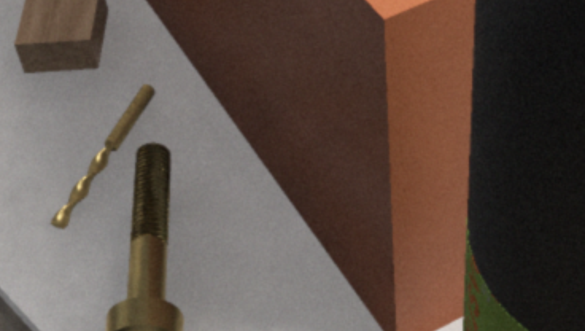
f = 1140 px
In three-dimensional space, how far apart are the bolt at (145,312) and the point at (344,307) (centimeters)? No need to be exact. 8
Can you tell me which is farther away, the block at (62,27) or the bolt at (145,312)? block
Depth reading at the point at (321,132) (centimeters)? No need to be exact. 42
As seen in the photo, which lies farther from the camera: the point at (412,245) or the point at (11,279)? point at (11,279)
